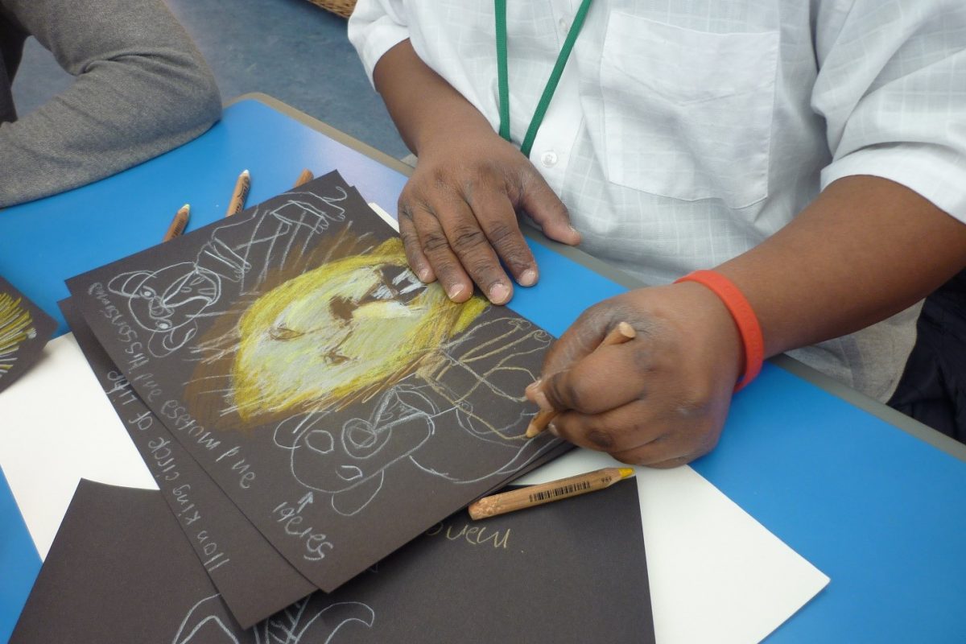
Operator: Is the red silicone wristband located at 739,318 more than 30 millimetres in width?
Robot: No.
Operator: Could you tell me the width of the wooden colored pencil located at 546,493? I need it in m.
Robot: 0.010 metres.
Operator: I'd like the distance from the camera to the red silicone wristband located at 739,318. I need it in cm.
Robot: 48.8 centimetres.
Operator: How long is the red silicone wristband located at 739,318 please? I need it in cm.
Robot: 6.4 centimetres.
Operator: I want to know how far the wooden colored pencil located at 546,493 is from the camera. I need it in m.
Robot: 0.458 metres.
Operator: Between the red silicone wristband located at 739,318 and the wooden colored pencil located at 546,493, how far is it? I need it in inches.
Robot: 5.8 inches.
